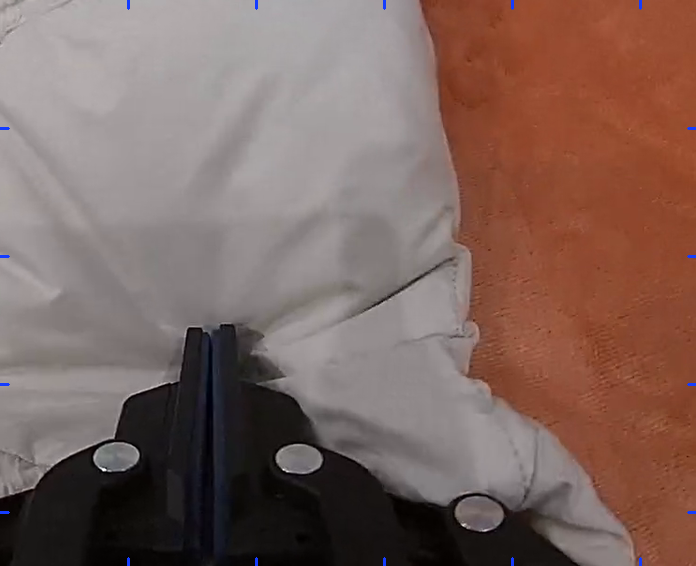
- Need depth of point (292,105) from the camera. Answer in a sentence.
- The depth is 11.4 centimetres.
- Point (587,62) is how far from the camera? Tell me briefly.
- Roughly 15.3 centimetres.
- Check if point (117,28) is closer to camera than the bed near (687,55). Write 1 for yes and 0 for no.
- 1
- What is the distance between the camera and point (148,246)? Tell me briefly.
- 11.2 centimetres, roughly.
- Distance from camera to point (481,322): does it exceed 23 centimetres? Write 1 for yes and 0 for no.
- 0
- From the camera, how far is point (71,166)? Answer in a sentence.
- Its depth is about 11.2 centimetres.
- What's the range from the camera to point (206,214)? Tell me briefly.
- Looks like 11.3 centimetres.
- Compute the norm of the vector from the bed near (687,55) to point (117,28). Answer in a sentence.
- I'd say 17.0 centimetres.
